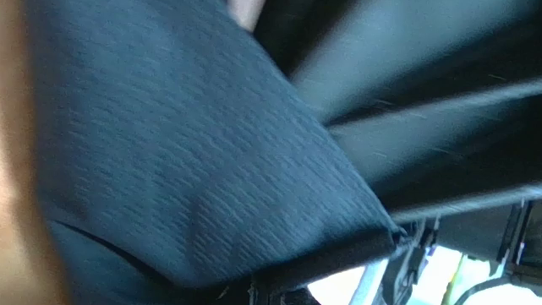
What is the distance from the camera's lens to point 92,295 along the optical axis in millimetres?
97

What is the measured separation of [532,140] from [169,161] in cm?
6.9

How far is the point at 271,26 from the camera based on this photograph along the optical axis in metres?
0.090

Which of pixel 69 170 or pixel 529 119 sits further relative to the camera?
pixel 529 119

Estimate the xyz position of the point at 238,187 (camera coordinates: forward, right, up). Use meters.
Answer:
(0.089, -0.005, -0.006)

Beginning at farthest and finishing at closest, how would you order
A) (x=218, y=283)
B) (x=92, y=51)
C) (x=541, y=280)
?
1. (x=541, y=280)
2. (x=218, y=283)
3. (x=92, y=51)

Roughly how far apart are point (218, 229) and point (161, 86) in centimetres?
2.6

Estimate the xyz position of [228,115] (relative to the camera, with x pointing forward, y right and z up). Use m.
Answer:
(0.086, -0.007, 0.006)

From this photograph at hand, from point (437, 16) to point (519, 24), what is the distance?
1.8 cm

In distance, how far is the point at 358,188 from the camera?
9.3cm

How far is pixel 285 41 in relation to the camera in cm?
8.8

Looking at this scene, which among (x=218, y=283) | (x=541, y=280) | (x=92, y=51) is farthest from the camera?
(x=541, y=280)

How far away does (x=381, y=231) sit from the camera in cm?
9.6

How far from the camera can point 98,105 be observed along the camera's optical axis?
0.269 ft

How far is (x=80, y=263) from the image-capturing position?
93 millimetres

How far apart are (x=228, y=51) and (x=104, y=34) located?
0.018m

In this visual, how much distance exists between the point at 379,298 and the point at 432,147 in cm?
29.7

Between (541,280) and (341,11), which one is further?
(541,280)

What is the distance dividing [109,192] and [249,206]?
0.023 meters

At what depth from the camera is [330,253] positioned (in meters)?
0.098

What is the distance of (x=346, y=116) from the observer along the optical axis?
92mm

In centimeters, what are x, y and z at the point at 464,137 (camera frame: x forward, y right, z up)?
(10.5, 3.7, 0.3)

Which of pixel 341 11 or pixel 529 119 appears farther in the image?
pixel 529 119
